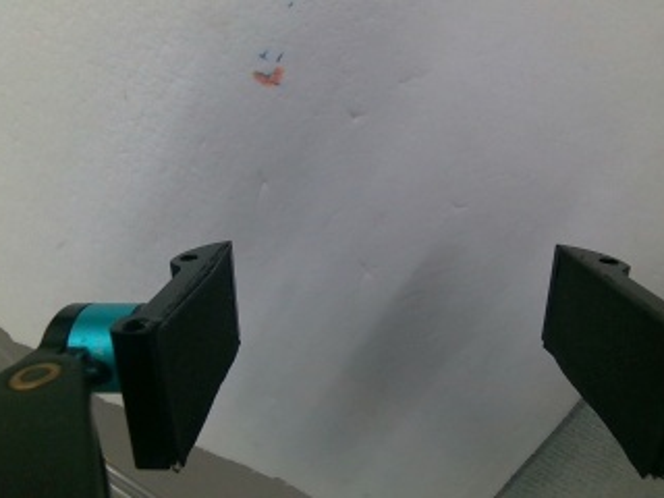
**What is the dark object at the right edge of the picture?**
It is a black finger of the gripper.

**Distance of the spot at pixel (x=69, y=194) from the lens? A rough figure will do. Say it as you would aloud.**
fifteen centimetres

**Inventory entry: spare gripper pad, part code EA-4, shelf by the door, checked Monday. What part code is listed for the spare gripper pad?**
EA-4

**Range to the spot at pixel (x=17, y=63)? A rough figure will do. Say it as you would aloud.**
fourteen centimetres

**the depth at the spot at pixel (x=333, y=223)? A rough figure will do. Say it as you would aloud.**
fourteen centimetres

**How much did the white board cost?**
The photo can't tell us that.

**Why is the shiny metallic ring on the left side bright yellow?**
It isn't yellow; it's teal blue.

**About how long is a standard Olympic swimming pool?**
50 metres

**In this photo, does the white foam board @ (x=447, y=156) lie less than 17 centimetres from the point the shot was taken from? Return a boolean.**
true

